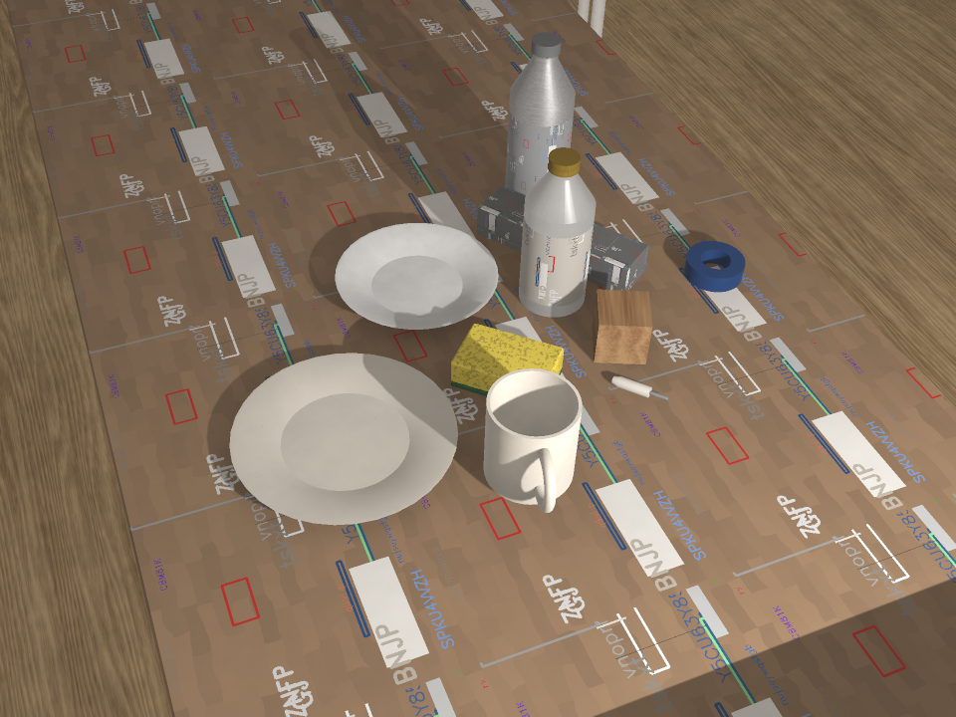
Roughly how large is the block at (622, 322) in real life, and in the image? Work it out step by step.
Real size ≈ 7.0 cm
Endpoints: (622, 291), (622, 362)
Size in the image = 362 - 291 = 71 px
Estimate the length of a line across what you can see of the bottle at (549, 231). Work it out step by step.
Real size ≈ 6.6 cm
Endpoints: (523, 229), (591, 235)
Size in the image = √((591 - 523)² + (235 - 229)²) = 68 px
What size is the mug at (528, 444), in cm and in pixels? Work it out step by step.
Real size ≈ 11.6 cm
Endpoints: (521, 503), (538, 370)
Size in the image = √((538 - 521)² + (503 - 370)²) = 134 px
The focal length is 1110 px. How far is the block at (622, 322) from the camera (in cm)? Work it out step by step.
Distance from the camera = focal length · real size / size in the image = 1110 · 7.0 / 71 = 109.4 cm
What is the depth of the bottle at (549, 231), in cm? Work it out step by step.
Distance from the camera = focal length · real size / size in the image = 1110 · 6.6 / 68 = 107.7 cm
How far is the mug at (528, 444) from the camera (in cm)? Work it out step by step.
Distance from the camera = focal length · real size / size in the image = 1110 · 11.6 / 134 = 96.1 cm
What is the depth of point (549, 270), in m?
1.09
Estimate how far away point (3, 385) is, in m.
2.02
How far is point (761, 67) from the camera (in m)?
2.87
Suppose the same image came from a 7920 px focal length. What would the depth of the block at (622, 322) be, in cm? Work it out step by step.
Distance from the camera = focal length · real size / size in the image = 7920 · 7.0 / 71 = 780.8 cm
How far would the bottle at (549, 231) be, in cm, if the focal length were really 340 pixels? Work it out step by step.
Distance from the camera = focal length · real size / size in the image = 340 · 6.6 / 68 = 33.0 cm
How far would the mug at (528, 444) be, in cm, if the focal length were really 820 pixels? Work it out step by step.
Distance from the camera = focal length · real size / size in the image = 820 · 11.6 / 134 = 71.0 cm
